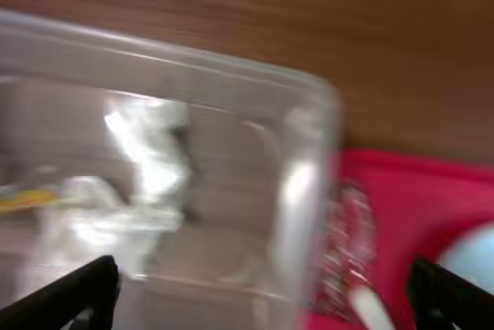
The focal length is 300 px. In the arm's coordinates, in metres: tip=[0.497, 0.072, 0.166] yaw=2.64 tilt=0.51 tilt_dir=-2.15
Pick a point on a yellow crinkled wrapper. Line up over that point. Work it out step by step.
Yellow crinkled wrapper: pixel (13, 203)
Going straight down, the gripper lands at: (256, 213)
Error right in the picture ≈ -0.214 m
Error up in the picture ≈ 0.008 m
Picture right, in the arm's axes = (cos(yaw), sin(yaw)) = (cos(2.64), sin(2.64)) = (-0.877, 0.481)
Picture up, in the arm's axes = (-sin(yaw), cos(yaw)) = (-0.481, -0.877)
Move = error right * picture right + error up * picture up = -0.214 * (-0.877, 0.481) + 0.008 * (-0.481, -0.877) = (0.184, -0.110) m
New position = tip + move = (0.497, 0.072) + (0.184, -0.110) = (0.681, -0.038) m
Distance to move = sqrt(0.184^2 + (-0.110)^2) = 0.214 m
Already lined up (within 0.02 m)? 0.214 >= 0.02, so no
